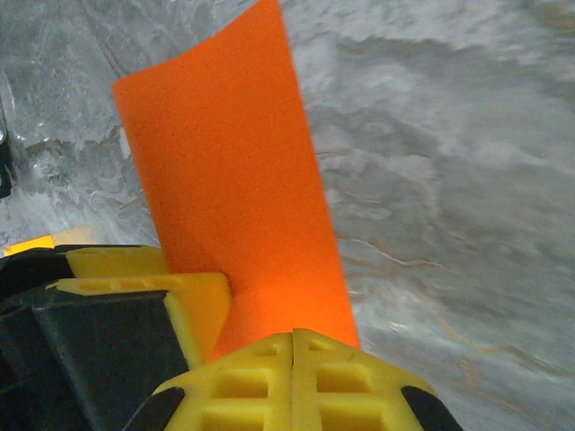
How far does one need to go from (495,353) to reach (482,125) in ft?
0.188

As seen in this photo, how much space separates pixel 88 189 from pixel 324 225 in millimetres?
222

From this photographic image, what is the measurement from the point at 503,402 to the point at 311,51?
0.356ft

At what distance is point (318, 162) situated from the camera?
0.109 m

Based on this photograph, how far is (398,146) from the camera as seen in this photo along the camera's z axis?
0.296 feet

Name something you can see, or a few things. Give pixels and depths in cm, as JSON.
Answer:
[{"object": "table", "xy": [449, 180], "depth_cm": 8.4}]

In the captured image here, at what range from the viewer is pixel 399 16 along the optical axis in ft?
0.265

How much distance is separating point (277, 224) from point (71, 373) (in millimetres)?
79

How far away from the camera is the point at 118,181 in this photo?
8.71 inches

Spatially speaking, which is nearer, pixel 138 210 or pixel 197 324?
pixel 197 324

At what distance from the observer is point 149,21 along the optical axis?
0.485 feet

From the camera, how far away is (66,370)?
4.14 inches

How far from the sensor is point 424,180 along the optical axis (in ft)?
0.290

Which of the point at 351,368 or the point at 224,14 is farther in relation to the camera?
the point at 224,14

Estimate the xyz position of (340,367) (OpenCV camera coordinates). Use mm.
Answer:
(10, 31, 71)

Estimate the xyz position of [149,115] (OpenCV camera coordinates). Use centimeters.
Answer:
(-6.4, -4.6, 16.1)

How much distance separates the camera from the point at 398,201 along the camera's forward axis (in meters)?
0.095

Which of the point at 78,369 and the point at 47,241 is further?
the point at 47,241
